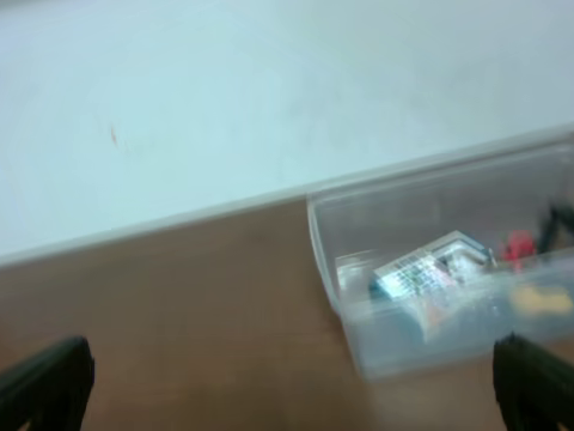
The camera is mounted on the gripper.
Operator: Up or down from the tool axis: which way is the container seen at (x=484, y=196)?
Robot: The gripper should go down.
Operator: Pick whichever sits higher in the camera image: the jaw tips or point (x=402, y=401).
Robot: In the camera image, the jaw tips appear higher than point (x=402, y=401).
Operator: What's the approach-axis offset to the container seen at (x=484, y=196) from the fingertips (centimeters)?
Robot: Around 34.9cm to go.
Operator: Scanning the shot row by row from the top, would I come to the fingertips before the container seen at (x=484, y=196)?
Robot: No.
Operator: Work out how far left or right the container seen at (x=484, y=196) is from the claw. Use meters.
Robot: Approximately 0.213m to the right.
